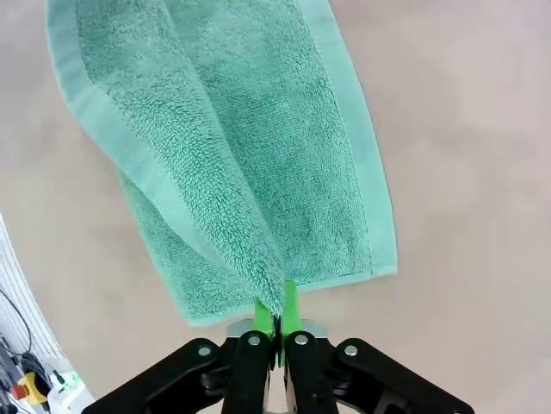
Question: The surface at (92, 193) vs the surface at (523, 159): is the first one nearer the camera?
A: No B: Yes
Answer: A

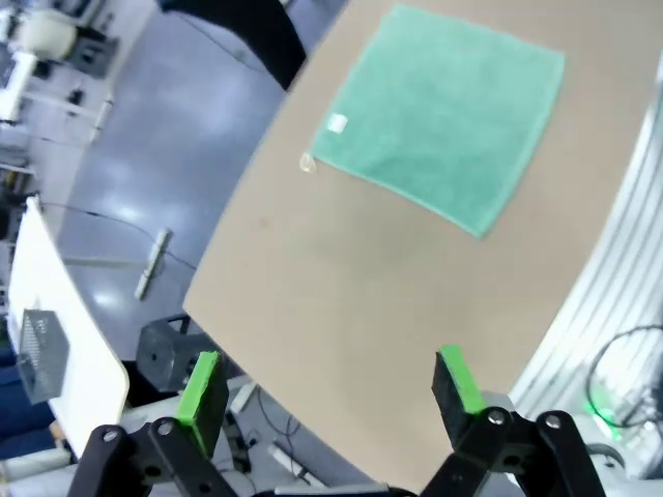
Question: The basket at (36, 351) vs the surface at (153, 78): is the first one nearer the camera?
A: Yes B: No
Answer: A

